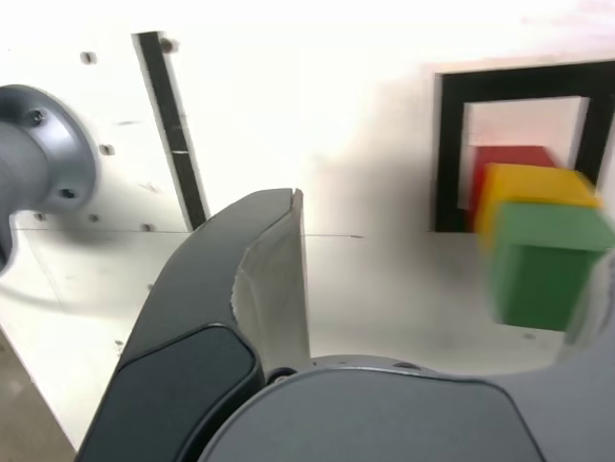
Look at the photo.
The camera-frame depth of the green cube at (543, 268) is 0.161 m.
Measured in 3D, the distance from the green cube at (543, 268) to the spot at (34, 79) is 0.348 m.
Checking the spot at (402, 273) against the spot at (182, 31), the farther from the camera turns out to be the spot at (402, 273).
